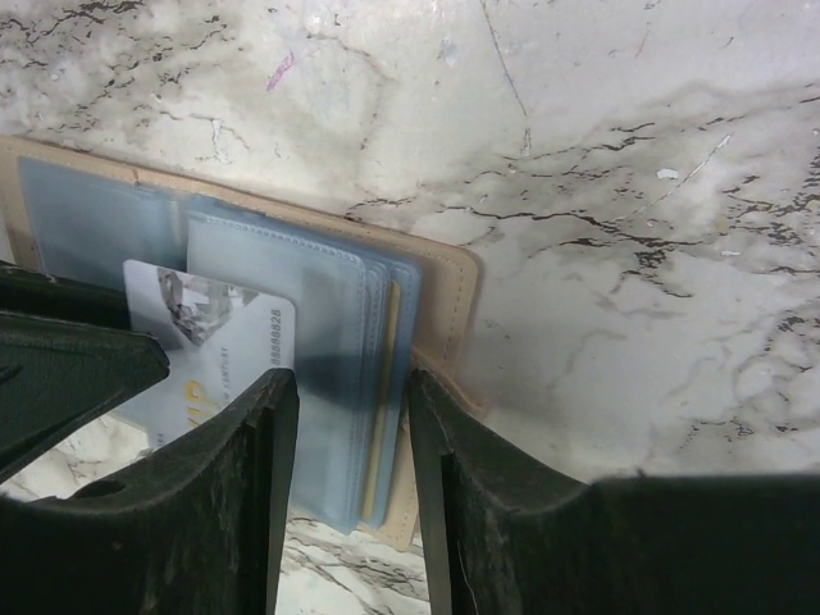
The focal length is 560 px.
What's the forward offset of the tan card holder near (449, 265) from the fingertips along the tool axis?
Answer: Roughly 1.6 centimeters.
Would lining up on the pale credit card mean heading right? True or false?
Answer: False.
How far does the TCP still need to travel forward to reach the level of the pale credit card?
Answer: Roughly 1.6 centimeters.
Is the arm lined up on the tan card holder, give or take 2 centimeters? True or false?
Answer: False.
